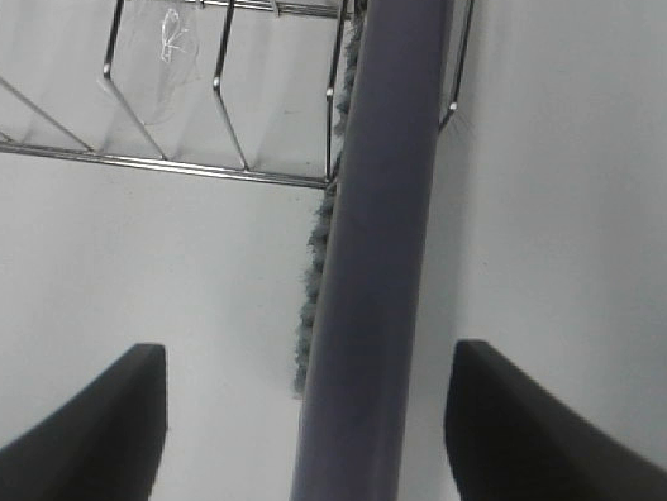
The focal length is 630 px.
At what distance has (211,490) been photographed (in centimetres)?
29.0

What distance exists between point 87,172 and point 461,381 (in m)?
0.238

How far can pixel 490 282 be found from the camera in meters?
0.295

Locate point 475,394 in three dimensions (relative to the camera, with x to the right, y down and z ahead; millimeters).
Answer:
(23, 24, 107)

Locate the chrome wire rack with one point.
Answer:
(117, 158)

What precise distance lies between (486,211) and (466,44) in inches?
3.12

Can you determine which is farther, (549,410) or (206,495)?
(206,495)

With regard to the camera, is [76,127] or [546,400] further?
[76,127]

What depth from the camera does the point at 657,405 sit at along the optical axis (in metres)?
0.293

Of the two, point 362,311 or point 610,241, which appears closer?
point 362,311

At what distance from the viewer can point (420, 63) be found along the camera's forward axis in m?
0.213

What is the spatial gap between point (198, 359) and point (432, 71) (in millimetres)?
167

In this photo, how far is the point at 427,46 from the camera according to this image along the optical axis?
0.701ft

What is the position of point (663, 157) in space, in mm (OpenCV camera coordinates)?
(151, -43, 297)

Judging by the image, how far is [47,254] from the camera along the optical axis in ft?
0.968

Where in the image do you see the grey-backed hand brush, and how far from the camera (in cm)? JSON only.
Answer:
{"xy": [382, 194], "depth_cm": 20.5}

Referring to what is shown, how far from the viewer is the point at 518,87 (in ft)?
0.982

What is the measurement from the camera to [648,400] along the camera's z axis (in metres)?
0.293

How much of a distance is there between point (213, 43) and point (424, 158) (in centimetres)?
14.5
